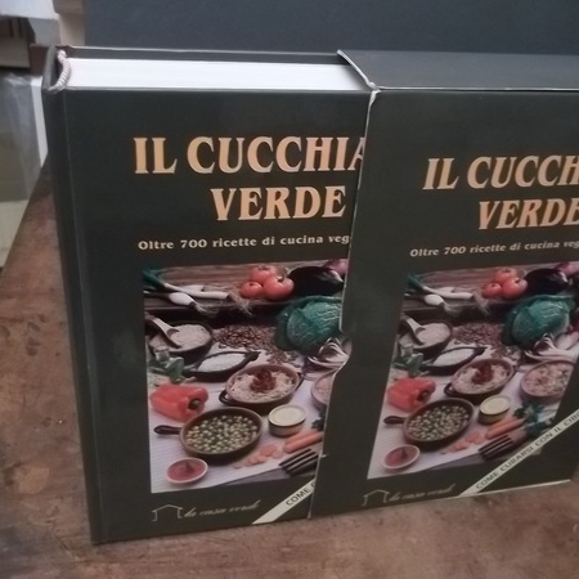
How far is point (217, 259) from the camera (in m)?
0.325
